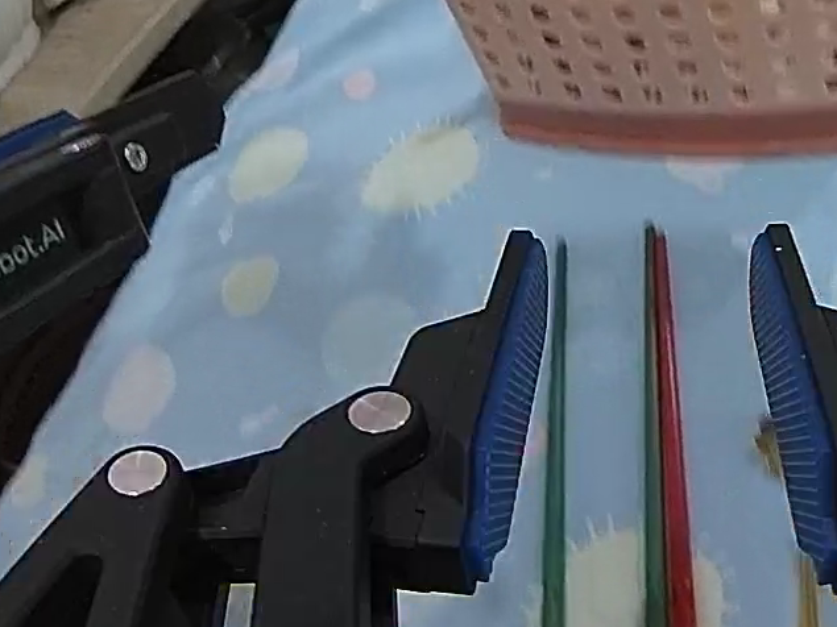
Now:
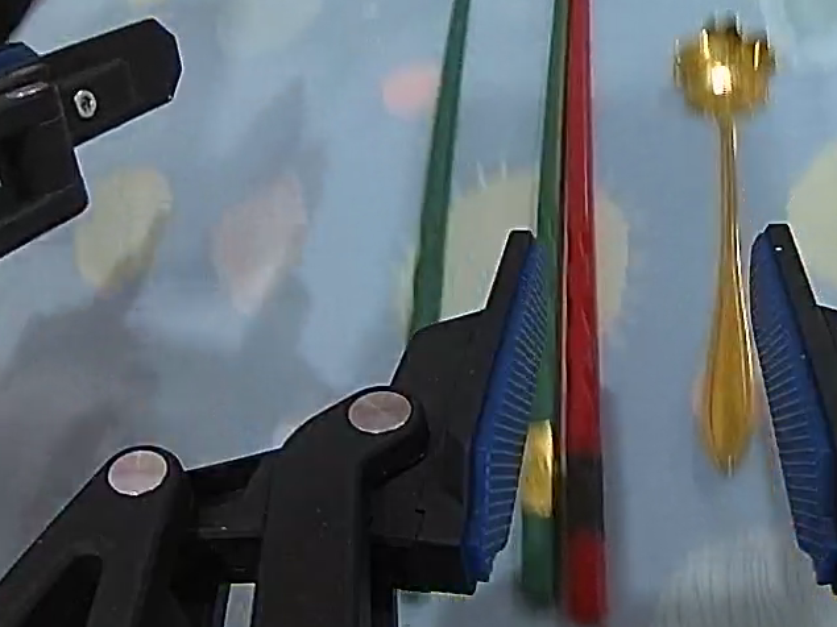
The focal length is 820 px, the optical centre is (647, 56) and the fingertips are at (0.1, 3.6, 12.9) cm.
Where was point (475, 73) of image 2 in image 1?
[576, 430]
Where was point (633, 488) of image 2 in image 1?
out of view
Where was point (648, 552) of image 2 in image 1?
out of view
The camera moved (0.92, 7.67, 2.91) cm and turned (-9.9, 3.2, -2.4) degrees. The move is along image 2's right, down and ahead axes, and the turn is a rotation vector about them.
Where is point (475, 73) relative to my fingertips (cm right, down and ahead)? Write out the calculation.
Match in image 1: (576, 430)
Lens distortion: too large to triangulate
Depth ≈ 25.2 cm
Right of the camera = (x - centre x) × depth / focal length = (475 - 647) × 25.2 / 820 = -5.3 cm
Down from the camera = (y - centre y) × depth / focal length = (73 - 56) × 25.2 / 820 = 0.5 cm
Offset = (right, down, depth) - fingertips = (-5.3, 0.5, 25.2) - (0.1, 3.6, 12.9) = (-5.4, -3.1, 12.3) cm
Between the fingers? no
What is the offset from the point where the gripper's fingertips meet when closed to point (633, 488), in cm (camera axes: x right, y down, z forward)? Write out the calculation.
Match in image 1: out of view, so can't triangulate
Depth ≈ 16.2 cm
Right of the camera ≈ -0.3 cm
Down from the camera ≈ 9.5 cm
Offset = (right, down, depth) - fingertips = (-0.3, 9.5, 16.2) - (0.1, 3.6, 12.9) = (-0.4, 5.9, 3.3) cm
Between the fingers? no
